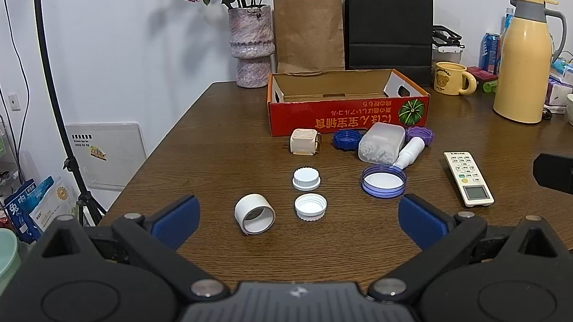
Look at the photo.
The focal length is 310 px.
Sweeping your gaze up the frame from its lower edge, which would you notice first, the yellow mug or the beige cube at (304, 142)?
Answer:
the beige cube
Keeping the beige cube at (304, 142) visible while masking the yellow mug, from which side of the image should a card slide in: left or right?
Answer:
right
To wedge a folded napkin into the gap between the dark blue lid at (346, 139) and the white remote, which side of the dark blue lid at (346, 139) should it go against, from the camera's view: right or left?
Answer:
right
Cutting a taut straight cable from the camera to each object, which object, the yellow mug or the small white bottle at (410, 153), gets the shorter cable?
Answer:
the small white bottle
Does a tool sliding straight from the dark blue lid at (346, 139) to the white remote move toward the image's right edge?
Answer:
yes
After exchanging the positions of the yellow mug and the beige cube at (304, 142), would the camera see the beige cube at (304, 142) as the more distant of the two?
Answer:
yes
